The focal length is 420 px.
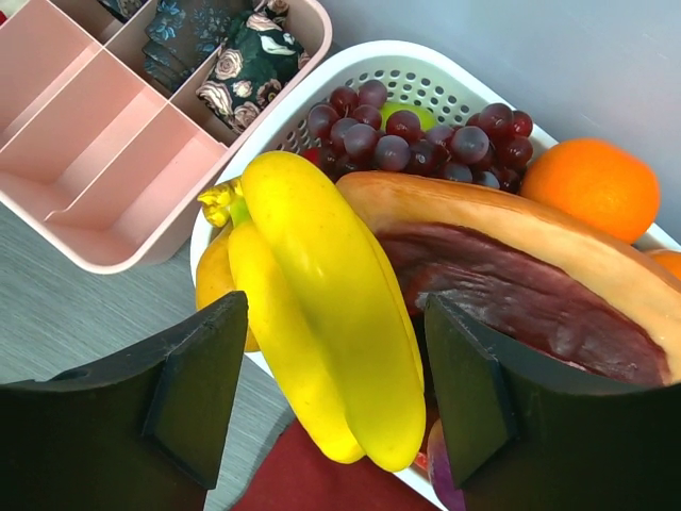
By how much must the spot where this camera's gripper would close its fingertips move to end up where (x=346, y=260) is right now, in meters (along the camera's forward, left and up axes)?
(0.004, -0.004, 0.016)

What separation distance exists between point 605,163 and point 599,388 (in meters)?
0.21

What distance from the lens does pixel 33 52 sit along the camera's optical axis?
0.31 meters

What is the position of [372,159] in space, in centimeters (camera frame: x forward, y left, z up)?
(23.4, -1.7, 5.4)

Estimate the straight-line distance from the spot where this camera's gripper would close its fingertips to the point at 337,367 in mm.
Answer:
27

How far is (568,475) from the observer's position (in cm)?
6.1

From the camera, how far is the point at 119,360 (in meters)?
0.09

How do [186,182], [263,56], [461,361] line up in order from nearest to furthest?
[461,361], [263,56], [186,182]

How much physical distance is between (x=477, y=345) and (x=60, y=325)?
356 mm

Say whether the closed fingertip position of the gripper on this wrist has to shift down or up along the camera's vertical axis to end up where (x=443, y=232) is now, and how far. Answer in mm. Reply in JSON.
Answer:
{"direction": "up", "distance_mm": 30}

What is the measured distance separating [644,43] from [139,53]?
318 mm

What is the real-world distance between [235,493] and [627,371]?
0.30m

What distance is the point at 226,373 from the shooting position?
12.3 cm

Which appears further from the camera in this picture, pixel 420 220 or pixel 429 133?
pixel 429 133

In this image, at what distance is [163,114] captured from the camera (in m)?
0.29

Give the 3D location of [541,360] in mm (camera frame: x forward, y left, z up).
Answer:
(88, -42, -22)

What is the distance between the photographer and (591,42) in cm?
22.7

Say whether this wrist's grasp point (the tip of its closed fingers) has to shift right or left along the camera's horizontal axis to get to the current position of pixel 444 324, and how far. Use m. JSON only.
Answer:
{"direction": "right", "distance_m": 0.033}

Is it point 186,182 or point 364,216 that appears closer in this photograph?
point 364,216

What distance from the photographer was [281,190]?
161 millimetres

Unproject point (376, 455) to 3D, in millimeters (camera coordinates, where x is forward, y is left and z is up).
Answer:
(173, -14, -83)

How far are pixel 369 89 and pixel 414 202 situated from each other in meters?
0.11

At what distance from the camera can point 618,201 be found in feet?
0.73

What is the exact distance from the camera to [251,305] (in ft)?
0.60

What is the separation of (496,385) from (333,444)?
144mm

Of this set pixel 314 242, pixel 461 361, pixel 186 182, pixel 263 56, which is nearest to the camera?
pixel 461 361

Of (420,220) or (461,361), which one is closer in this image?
(461,361)
